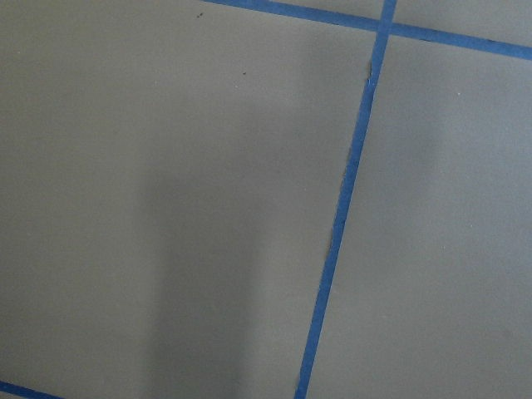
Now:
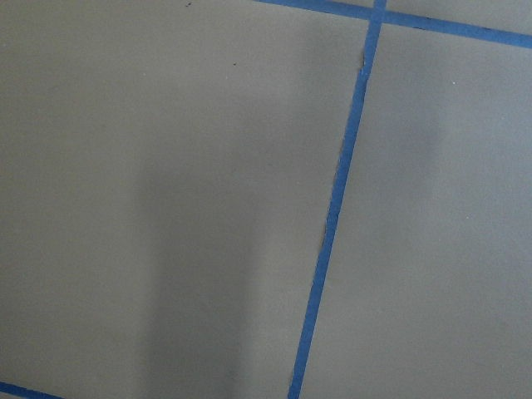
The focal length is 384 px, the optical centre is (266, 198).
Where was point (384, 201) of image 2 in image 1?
[390, 209]
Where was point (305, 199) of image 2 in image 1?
[312, 205]
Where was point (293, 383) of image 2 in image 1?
[298, 387]
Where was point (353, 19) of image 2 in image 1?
[361, 30]
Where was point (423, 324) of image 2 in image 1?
[428, 330]
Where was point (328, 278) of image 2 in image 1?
[334, 284]
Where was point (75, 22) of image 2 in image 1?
[88, 30]
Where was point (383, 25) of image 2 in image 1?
[390, 36]
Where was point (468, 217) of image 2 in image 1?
[472, 225]
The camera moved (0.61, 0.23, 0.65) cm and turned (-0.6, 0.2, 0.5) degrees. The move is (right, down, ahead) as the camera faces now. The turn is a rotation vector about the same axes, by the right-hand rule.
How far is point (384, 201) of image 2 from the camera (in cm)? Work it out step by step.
Match in image 1: (390, 209)
Lens distortion: small
Corrected for the turn = (390, 209) rotated by (0.6, -0.2, -0.5) degrees = (389, 204)
Disparity in x = 389 - 384 = 5 px, too small to triangulate
Depth by eye ≈ 33.4 cm
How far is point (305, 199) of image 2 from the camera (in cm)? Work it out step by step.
Match in image 1: (312, 205)
Lens distortion: small
Corrected for the turn = (312, 205) rotated by (0.6, -0.2, -0.5) degrees = (311, 201)
Disparity in x = 311 - 305 = 6 px, too small to triangulate
Depth by eye ≈ 33.9 cm
